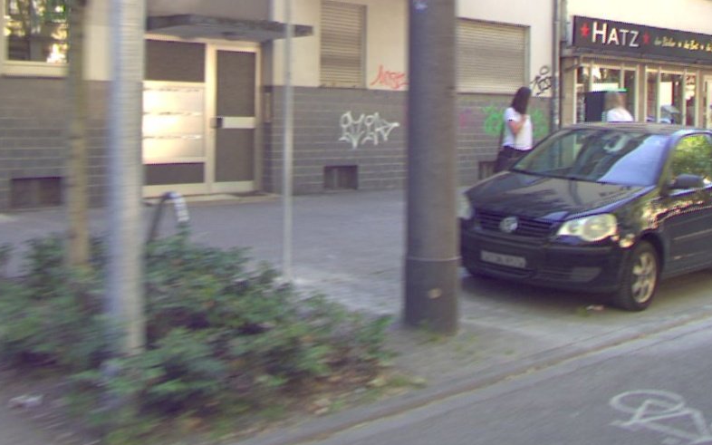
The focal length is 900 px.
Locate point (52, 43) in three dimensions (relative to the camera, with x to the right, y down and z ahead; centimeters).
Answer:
(-471, -263, 1334)

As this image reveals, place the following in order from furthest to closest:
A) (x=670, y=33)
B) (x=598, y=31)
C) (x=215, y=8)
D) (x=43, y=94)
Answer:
(x=670, y=33), (x=598, y=31), (x=215, y=8), (x=43, y=94)

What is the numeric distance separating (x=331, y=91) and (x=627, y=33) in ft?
27.6

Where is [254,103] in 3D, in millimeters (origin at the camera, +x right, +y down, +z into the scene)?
(-1603, -1775, 13918)

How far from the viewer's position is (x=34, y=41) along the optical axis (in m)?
13.4

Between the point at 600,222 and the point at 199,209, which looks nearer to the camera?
the point at 600,222

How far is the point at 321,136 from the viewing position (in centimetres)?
1450

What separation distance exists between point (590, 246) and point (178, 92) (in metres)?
7.19

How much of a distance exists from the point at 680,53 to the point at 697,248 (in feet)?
51.7

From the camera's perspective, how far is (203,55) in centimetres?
1305

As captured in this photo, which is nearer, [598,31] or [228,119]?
[228,119]

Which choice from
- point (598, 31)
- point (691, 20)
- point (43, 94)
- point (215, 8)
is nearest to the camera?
point (43, 94)

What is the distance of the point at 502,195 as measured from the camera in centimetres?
777

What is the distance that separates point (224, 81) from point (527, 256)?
279 inches

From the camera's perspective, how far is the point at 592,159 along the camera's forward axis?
31.8 feet

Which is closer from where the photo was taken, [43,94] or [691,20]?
[43,94]

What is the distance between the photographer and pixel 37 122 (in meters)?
11.0

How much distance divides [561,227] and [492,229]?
560 millimetres

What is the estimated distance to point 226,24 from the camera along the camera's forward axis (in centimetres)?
1186

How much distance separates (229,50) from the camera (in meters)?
13.4

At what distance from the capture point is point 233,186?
1362 centimetres

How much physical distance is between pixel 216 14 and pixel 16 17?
13.1ft

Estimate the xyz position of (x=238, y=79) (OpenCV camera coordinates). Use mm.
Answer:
(-1818, -2125, 13688)
